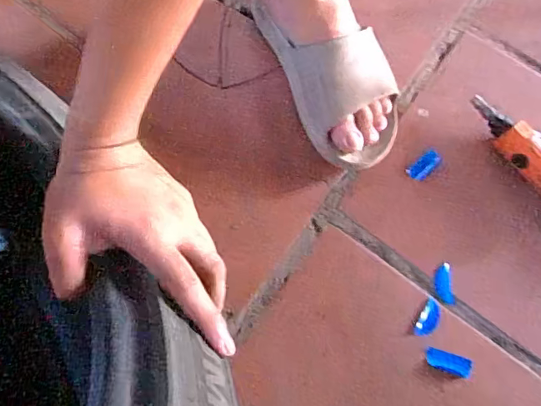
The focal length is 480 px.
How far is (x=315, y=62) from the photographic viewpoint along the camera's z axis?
1.750ft

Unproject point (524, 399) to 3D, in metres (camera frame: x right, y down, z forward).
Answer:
(0.237, 0.182, 0.512)

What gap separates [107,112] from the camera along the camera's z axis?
30.1 centimetres

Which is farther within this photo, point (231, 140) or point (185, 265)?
point (231, 140)

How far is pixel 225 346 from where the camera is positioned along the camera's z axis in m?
0.295

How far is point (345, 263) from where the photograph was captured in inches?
20.74

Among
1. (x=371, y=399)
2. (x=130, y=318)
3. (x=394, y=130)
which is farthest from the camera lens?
(x=394, y=130)

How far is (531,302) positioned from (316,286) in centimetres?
23.1

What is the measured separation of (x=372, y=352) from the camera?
0.505 metres

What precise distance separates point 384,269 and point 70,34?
47.5cm

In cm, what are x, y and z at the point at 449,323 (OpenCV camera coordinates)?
(17.5, 11.6, 51.9)

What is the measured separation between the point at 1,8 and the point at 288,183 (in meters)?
0.425

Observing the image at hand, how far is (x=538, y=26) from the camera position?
718mm

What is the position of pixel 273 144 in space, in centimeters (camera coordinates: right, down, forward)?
(0.2, -7.0, 55.7)

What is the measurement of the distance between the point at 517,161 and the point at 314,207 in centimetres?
23.2

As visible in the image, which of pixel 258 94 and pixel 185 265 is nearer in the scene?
pixel 185 265

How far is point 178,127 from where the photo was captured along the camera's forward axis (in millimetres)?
564

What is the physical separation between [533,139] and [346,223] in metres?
0.226

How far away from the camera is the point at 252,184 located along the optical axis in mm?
550

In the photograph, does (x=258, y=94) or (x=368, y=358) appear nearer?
(x=368, y=358)

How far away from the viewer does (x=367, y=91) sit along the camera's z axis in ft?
1.714

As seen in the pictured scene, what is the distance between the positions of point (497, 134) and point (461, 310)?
0.203 meters

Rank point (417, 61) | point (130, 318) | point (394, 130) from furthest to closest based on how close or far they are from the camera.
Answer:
point (417, 61)
point (394, 130)
point (130, 318)
